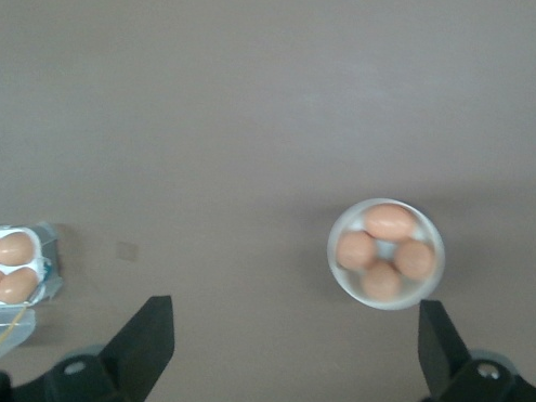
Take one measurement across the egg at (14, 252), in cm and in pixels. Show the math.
Actual span: about 3.9 cm
Edge pixels: (14, 233), (14, 264)
Span in pixels = 264 - 233 = 31 px
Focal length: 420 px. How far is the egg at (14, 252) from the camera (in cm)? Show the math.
Depth = focal length * actual span / span in pixels = 420 * 3.9 / 31 = 52.8 cm
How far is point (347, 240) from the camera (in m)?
0.461
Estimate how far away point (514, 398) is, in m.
0.098
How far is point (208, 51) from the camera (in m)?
0.516
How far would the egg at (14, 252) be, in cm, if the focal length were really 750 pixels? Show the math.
Depth = focal length * actual span / span in pixels = 750 * 3.9 / 31 = 94.4 cm
